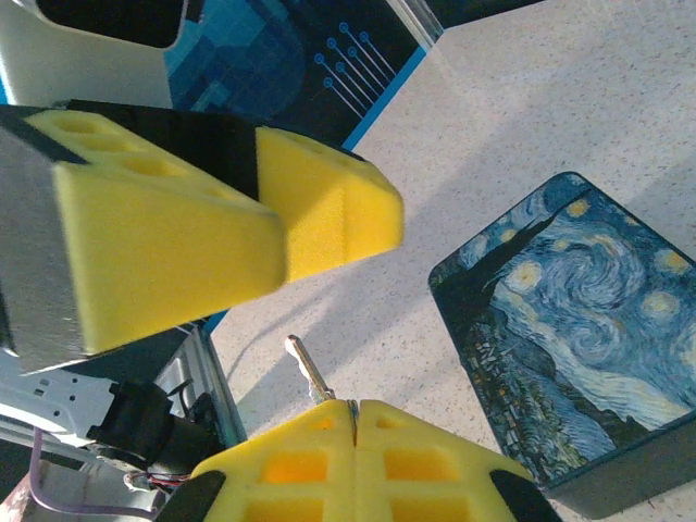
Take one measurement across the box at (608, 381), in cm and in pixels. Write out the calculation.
Actual size ≈ 19.0 cm
Edges: (526, 196), (658, 492)
Apparent size = √((658 - 526)² + (492 - 196)²) = 324 px
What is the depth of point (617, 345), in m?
0.208
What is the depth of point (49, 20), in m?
0.113
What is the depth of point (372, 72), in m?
0.836
